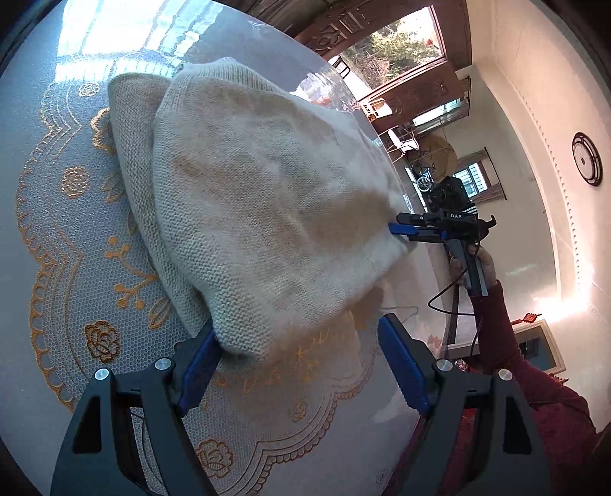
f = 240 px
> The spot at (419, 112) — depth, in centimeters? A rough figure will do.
about 368 centimeters
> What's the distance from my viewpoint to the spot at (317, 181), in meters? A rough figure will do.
about 0.23 meters
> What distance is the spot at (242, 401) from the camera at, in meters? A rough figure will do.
about 0.14 meters
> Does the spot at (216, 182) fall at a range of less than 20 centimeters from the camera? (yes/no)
yes
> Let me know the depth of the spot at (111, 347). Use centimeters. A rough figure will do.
about 9 centimeters
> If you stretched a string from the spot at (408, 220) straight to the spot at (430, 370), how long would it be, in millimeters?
about 368 millimeters
